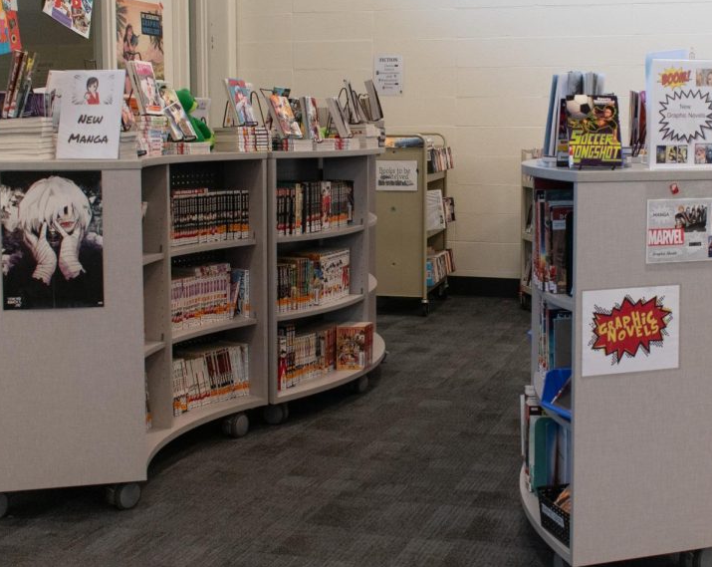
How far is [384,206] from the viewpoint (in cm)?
760

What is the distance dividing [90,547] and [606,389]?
65.8 inches

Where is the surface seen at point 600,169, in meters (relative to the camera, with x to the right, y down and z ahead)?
(0.67, -0.31, 3.04)

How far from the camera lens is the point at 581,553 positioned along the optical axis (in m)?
3.14

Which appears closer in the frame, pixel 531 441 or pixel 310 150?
pixel 531 441

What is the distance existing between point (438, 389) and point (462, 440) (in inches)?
35.7

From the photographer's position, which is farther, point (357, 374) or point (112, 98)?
point (357, 374)

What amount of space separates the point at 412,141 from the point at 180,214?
11.1 feet

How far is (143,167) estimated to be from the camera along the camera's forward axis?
4103mm

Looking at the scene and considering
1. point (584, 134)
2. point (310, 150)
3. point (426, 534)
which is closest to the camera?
point (584, 134)

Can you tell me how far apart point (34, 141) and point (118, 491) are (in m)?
1.22

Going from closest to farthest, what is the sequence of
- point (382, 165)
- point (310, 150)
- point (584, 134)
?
1. point (584, 134)
2. point (310, 150)
3. point (382, 165)

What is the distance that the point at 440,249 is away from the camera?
8.36 metres

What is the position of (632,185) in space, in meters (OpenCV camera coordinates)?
(0.75, -0.27, 3.02)

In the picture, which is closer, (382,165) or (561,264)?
(561,264)

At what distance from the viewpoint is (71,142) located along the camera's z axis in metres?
3.67

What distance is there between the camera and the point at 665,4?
785 cm

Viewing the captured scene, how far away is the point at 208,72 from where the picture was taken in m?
8.71

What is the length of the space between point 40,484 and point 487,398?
239 centimetres

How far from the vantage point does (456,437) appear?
477cm

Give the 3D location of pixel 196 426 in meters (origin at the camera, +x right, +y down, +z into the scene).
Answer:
(-0.67, 0.60, 4.71)

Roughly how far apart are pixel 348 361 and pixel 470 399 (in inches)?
24.5

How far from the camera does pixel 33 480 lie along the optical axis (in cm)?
374
